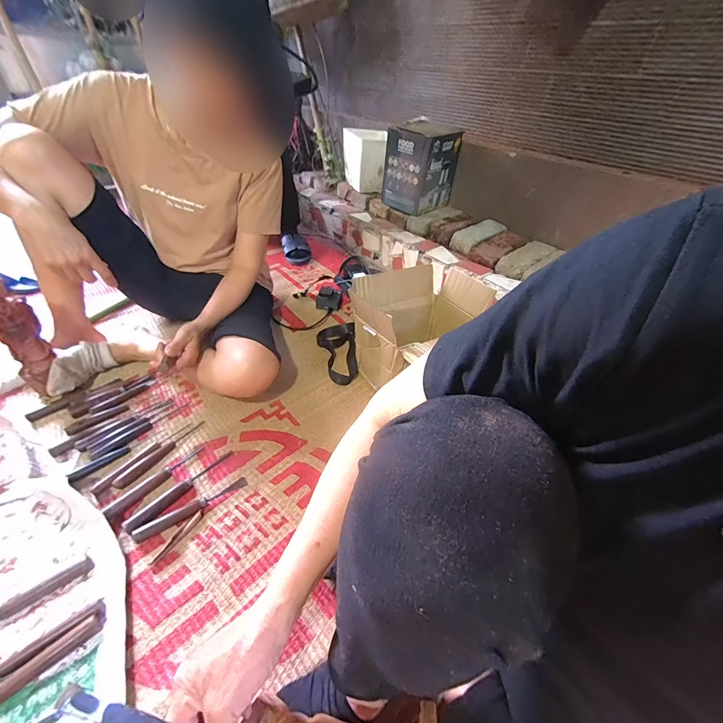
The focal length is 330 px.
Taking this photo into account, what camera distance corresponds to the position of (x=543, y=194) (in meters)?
1.040

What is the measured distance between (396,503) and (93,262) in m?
0.723

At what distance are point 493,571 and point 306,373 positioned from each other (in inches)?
27.51

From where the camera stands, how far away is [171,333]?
901 millimetres

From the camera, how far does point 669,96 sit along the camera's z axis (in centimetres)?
81.0

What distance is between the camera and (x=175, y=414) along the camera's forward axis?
696 mm

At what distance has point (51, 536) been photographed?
505 mm

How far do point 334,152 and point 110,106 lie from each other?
1.007m

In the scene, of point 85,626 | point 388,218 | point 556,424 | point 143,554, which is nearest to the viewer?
point 556,424

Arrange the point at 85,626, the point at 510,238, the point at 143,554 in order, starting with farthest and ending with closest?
the point at 510,238, the point at 143,554, the point at 85,626

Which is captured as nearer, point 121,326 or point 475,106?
point 121,326

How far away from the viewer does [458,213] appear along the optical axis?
125.4cm

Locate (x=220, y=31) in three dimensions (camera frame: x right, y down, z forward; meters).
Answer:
(-0.449, -1.048, 1.060)

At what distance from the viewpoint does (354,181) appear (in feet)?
4.325

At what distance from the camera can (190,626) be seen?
17.59 inches

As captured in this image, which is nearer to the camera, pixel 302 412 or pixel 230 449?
pixel 230 449

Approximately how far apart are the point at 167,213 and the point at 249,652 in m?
0.797

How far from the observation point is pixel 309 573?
30.0 cm

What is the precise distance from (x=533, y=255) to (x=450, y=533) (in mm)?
1068

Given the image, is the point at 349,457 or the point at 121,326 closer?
the point at 349,457

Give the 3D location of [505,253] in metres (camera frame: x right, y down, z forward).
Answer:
(0.451, -0.338, 1.048)

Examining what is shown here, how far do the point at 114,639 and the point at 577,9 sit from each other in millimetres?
1519

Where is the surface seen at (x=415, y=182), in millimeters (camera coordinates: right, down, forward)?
(185, -611, 1139)
